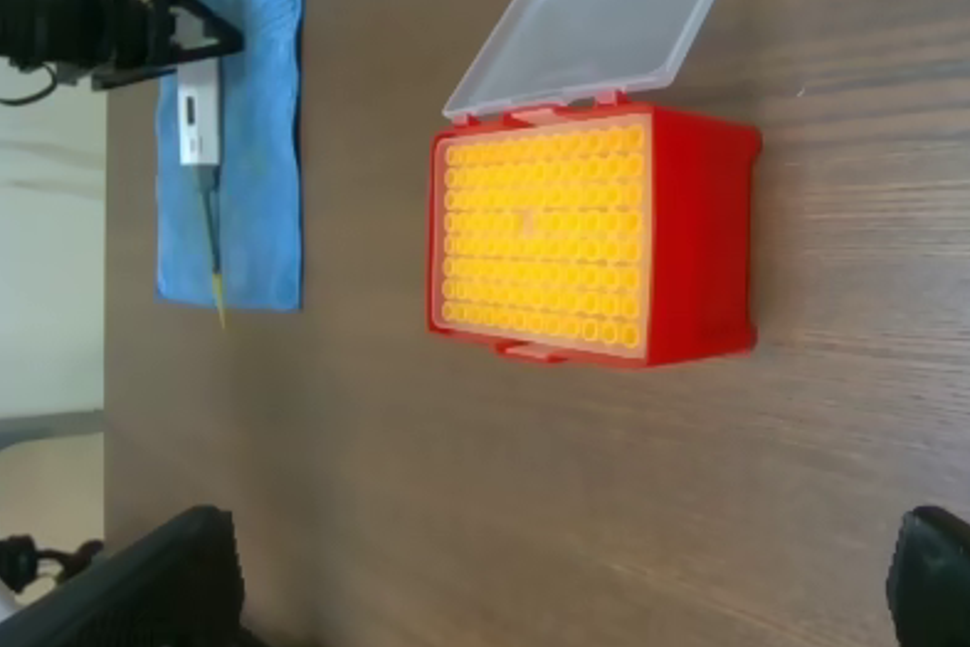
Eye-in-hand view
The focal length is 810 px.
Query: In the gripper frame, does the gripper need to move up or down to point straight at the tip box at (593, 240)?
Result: Down
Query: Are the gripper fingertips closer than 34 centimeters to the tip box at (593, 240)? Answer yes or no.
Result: Yes
